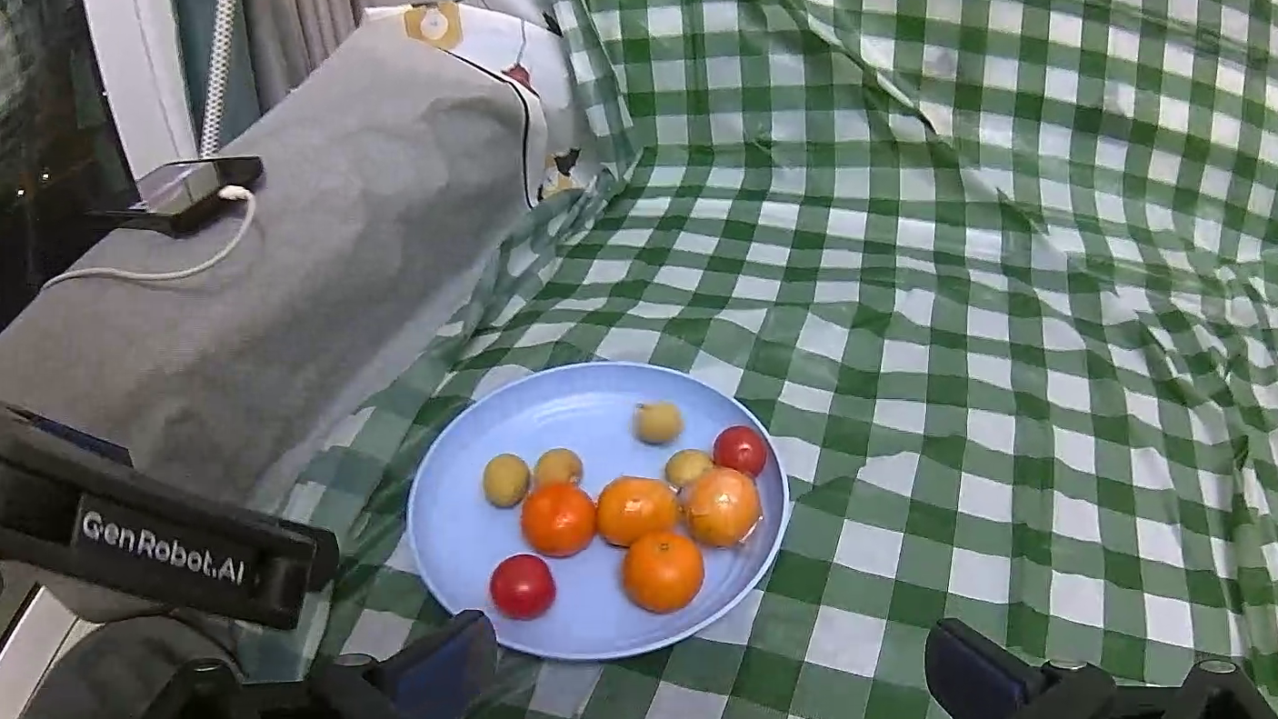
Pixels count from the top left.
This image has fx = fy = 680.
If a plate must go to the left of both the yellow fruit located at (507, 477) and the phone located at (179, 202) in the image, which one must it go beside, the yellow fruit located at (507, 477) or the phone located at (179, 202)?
The phone
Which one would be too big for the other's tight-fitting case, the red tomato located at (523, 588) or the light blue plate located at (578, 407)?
The light blue plate
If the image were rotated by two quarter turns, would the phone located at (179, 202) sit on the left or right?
Right
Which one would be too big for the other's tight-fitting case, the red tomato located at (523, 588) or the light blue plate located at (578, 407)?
The light blue plate
